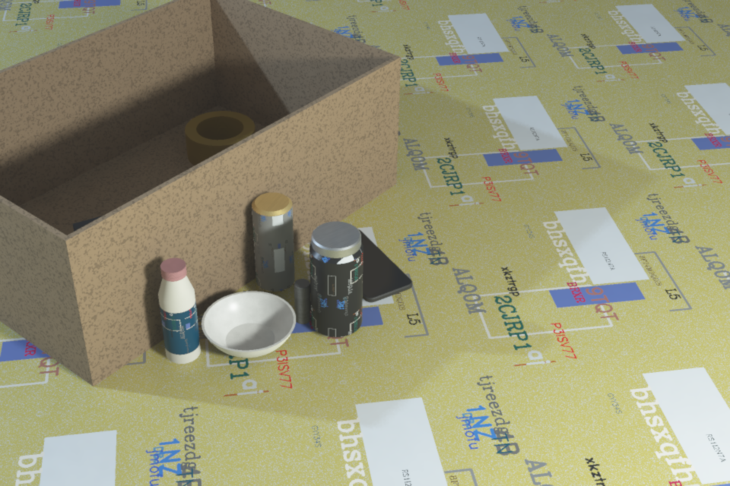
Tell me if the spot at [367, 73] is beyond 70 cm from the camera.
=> yes
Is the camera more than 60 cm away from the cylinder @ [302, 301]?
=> yes
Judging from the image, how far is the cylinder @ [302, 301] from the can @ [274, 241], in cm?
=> 9 cm
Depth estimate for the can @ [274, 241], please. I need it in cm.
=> 139 cm
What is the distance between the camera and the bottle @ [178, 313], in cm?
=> 128 cm
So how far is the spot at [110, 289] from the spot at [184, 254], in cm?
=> 12 cm
